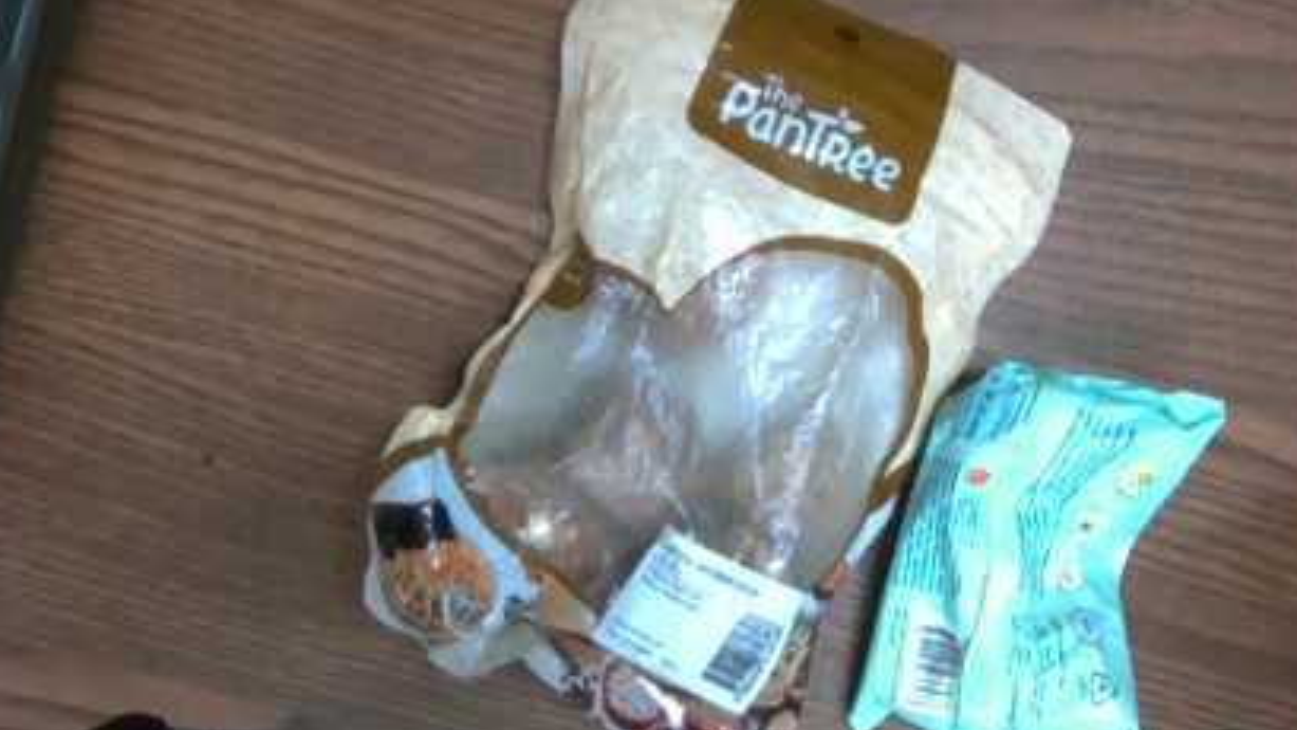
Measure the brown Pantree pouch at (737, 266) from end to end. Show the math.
Real span ≈ 21.2 cm
Opposite edges: (544, 679), (855, 16)
Apparent span = sqrt((855 - 544)^2 + (679 - 16)^2) = 732 px
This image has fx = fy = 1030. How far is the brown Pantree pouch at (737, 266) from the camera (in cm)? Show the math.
Depth = focal length * real span / apparent span = 1030 * 21.2 / 732 = 29.8 cm
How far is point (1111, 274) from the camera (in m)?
0.324
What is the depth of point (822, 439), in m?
0.291
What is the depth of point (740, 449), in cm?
28.3
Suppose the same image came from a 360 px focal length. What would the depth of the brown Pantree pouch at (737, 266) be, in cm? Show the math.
Depth = focal length * real span / apparent span = 360 * 21.2 / 732 = 10.4 cm
